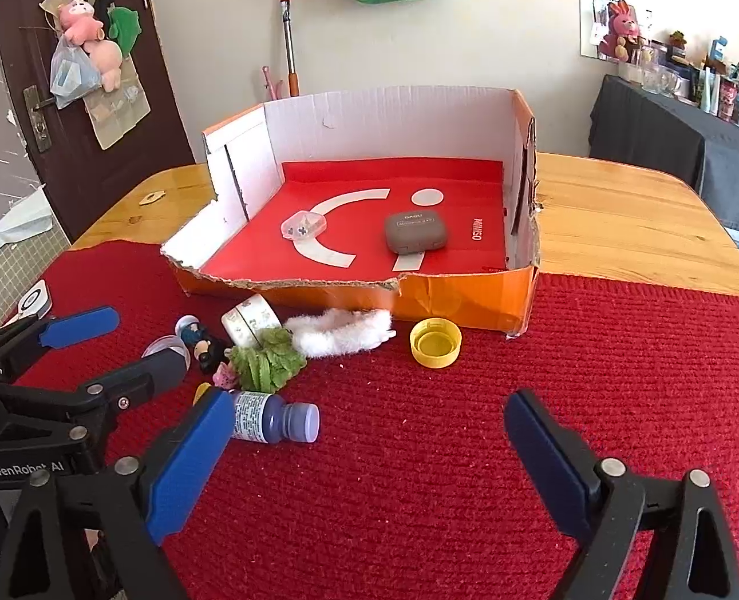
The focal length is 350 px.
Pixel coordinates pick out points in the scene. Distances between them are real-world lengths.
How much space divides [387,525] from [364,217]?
0.27m

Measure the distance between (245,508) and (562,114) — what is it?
4.535 ft

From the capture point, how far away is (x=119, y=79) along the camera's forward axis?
927 millimetres

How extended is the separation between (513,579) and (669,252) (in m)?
0.32

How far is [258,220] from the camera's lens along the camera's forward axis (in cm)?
35.6

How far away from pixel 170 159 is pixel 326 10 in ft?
3.27

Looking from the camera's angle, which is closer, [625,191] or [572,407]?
[572,407]

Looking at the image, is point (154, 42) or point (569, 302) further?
point (154, 42)

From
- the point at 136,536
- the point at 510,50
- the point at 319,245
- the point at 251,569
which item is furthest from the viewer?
the point at 510,50

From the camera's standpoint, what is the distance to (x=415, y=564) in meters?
0.13

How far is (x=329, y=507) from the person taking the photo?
0.15m

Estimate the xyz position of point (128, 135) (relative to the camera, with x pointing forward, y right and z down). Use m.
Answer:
(1.136, -1.034, -0.703)

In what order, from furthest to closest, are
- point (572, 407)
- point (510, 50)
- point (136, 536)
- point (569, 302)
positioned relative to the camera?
point (510, 50) > point (569, 302) > point (572, 407) > point (136, 536)

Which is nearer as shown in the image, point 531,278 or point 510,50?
point 531,278

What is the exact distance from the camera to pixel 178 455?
0.235 feet

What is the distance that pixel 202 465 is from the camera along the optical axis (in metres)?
0.08

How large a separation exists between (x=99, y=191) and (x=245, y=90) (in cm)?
74.5

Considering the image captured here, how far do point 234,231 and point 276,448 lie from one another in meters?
0.24

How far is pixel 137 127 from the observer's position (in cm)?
116.6

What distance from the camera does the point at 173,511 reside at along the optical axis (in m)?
0.06

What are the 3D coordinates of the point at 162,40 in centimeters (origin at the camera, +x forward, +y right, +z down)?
(111.4, -98.1, -122.6)

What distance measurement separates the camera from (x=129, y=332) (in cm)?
26.5

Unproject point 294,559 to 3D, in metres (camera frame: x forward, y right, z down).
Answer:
(0.133, -0.036, 0.125)
